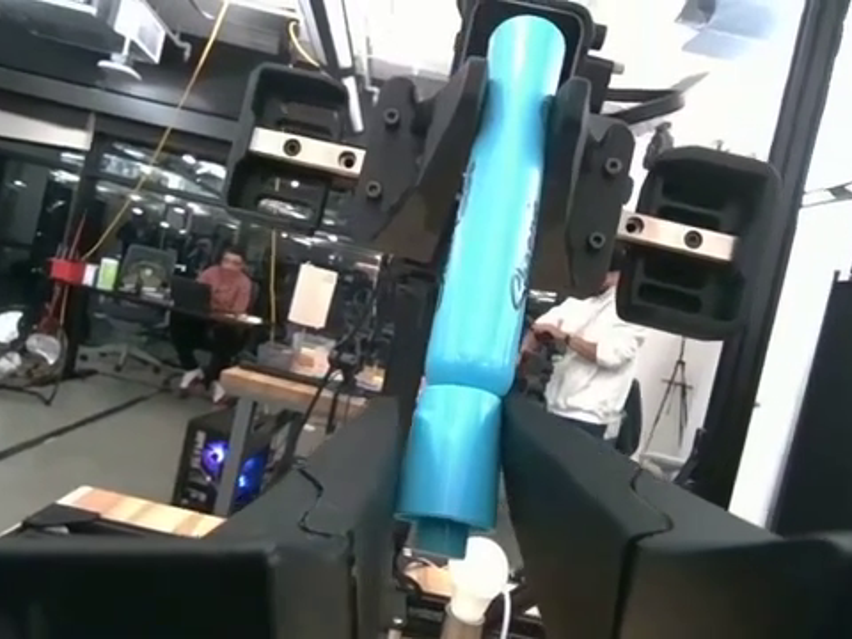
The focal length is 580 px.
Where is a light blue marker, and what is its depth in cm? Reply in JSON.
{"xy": [451, 473], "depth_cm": 9.3}
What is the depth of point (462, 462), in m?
0.094
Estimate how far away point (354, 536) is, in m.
0.060
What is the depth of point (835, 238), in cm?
323.5
